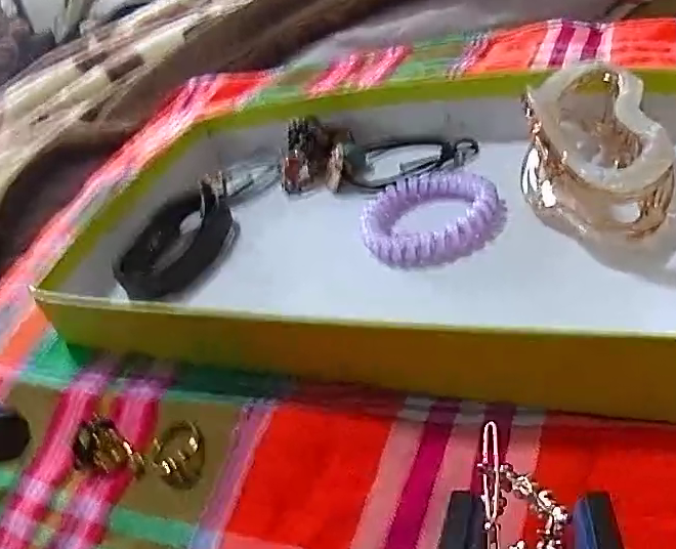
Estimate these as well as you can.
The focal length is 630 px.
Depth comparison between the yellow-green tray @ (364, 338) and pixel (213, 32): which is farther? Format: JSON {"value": "pixel (213, 32)"}
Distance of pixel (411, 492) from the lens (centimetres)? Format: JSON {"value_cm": 16}
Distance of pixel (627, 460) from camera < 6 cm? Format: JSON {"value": false}
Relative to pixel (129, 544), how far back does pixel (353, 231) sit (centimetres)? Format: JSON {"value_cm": 8}
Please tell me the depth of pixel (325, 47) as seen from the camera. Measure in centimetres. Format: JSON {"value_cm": 60}
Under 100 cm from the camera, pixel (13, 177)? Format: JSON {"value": true}
